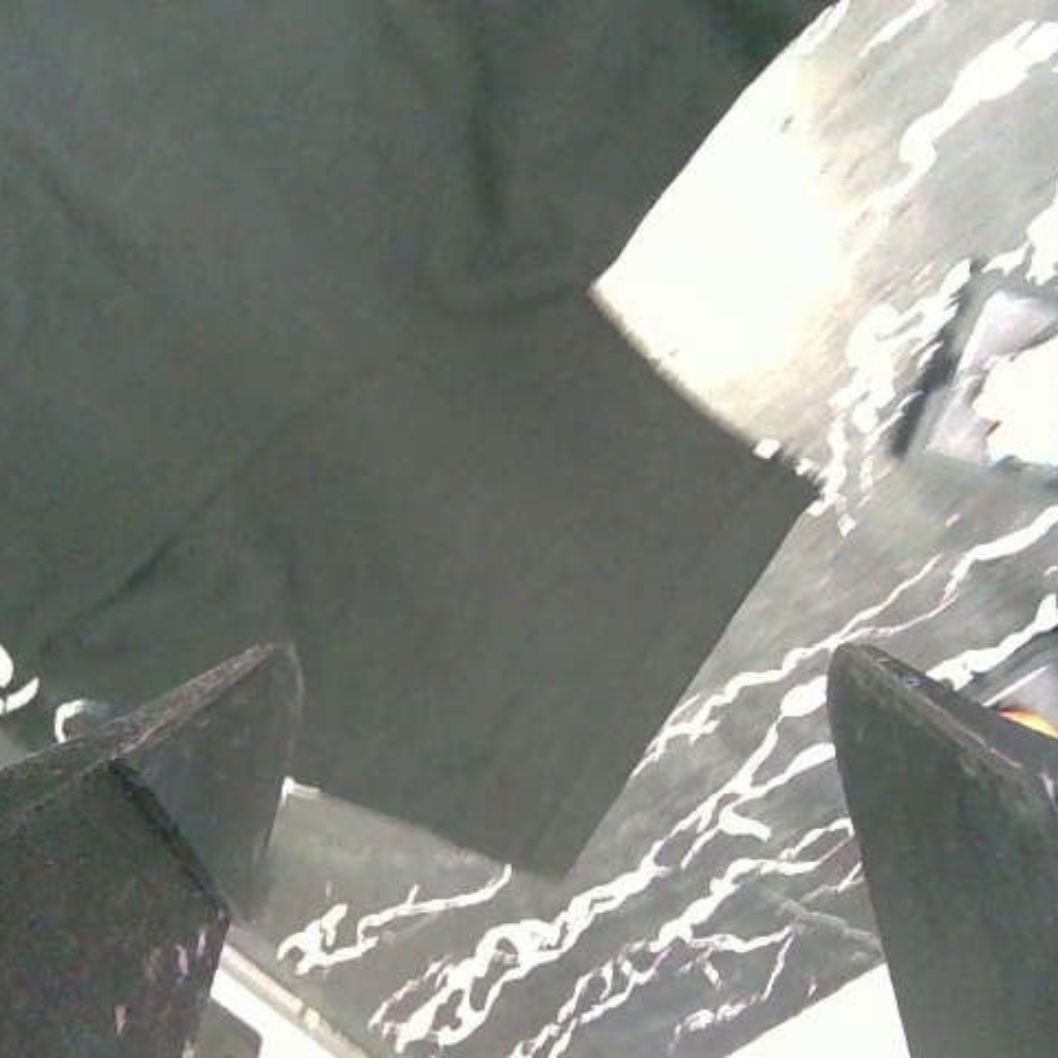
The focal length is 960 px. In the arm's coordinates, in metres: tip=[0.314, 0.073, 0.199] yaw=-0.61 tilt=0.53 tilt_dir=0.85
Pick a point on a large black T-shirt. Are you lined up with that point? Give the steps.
Large black T-shirt: at (122, 270)
Spot straight below the gripper: (526, 414)
Gap right in the image ≈ -0.122 m
Gap up in the image ≈ 0.048 m
Image right, in the arm's axes = (cos(yaw), sin(yaw)) = (cos(-0.61), sin(-0.61)) = (0.820, -0.573)
Image up, in the arm's axes = (-sin(yaw), cos(yaw)) = (0.573, 0.820)
Move = gap right × image right + gap up × image up = -0.122 × (0.820, -0.573) + 0.048 × (0.573, 0.820) = (-0.073, 0.109) m
Target = tip + move = (0.314, 0.073) + (-0.073, 0.109) = (0.241, 0.182) m
Distance to move = √((-0.073)² + 0.109²) = 0.131 m
Lined up (within 0.02 m)? 0.131 ≥ 0.02, so no
